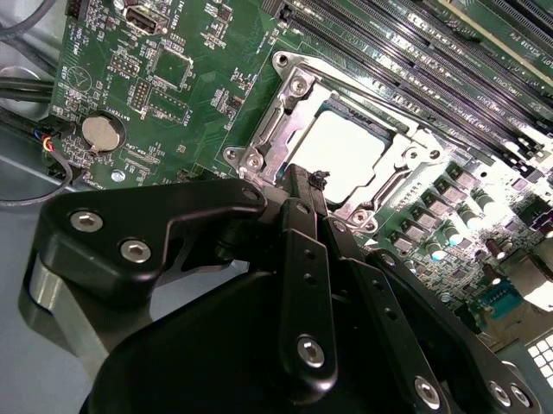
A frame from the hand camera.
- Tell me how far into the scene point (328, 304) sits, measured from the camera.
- The camera is 78 millimeters from point (328, 304).
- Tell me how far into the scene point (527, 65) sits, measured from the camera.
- The camera is 156 millimeters from point (527, 65).
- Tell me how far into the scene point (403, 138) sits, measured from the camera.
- The camera is 173 millimeters from point (403, 138).
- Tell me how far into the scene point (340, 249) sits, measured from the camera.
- The camera is 111 millimeters from point (340, 249).
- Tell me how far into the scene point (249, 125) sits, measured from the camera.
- The camera is 180 millimeters from point (249, 125).
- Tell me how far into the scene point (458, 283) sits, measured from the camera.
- The camera is 231 millimeters from point (458, 283).
